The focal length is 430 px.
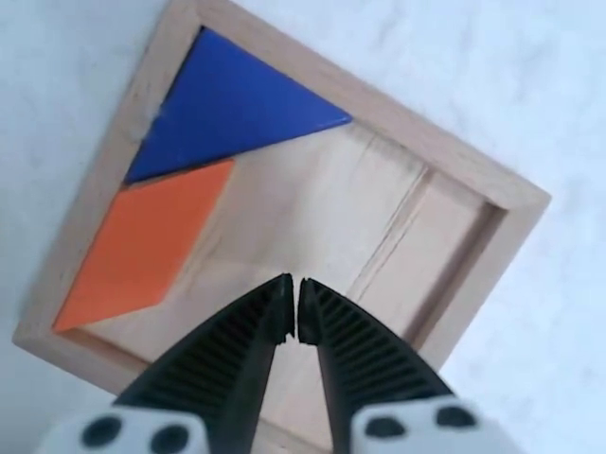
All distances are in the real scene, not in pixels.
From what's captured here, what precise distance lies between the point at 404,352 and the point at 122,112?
10.4cm

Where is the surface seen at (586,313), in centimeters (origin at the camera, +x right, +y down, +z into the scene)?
(9.3, 2.9, 14.6)

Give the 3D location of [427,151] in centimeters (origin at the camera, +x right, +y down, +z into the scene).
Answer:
(3.5, -2.3, 13.2)

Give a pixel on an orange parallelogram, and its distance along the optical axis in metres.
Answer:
[147,246], 0.136 metres

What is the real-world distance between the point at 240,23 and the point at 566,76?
98mm

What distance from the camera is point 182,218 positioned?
0.441 ft

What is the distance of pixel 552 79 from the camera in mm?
129

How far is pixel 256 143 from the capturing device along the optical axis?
0.130 metres

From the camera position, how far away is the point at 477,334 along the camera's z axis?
0.145 m

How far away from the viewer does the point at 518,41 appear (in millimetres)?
126

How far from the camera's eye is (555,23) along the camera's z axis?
12.6cm

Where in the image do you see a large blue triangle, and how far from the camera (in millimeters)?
[228, 105], 127 millimeters

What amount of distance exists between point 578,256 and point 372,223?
0.227ft

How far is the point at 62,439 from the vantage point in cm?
6.9

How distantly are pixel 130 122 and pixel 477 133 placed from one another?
0.105 m

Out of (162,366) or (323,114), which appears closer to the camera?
(162,366)

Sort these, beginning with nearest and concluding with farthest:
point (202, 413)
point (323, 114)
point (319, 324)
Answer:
point (202, 413), point (319, 324), point (323, 114)

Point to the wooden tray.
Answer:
(454, 161)

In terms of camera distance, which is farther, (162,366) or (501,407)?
(501,407)

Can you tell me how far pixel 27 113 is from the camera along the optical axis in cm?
12.6
